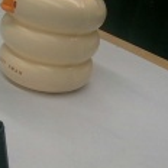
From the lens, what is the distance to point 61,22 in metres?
0.294

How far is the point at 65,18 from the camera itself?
0.293 m

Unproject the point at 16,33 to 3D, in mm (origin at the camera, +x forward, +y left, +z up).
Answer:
(308, 62, 46)

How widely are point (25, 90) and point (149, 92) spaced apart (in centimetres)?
15.4

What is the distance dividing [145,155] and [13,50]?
16.2 cm

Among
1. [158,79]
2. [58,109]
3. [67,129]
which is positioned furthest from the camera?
[158,79]

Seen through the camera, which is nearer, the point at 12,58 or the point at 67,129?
the point at 67,129

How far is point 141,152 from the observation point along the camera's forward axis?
0.899 ft

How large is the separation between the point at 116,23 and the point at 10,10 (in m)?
1.608

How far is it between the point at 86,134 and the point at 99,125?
2.2 centimetres

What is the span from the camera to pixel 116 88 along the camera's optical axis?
37.7cm

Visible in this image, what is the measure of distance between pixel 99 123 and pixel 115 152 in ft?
0.142

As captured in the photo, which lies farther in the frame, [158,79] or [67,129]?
[158,79]

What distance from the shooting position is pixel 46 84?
32.3cm

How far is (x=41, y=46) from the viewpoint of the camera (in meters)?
0.305

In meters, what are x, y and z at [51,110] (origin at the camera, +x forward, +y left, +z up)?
(0.307, 0.031, -0.026)

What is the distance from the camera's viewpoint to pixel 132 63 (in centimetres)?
46.7

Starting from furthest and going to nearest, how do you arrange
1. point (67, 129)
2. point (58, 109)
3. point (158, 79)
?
point (158, 79), point (58, 109), point (67, 129)

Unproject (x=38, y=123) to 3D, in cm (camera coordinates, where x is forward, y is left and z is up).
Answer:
(28.4, 4.0, -3.6)

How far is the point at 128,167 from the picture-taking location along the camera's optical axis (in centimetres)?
25.3

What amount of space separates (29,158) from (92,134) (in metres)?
0.067

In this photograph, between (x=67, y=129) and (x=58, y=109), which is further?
(x=58, y=109)

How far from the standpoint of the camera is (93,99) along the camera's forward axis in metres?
0.344
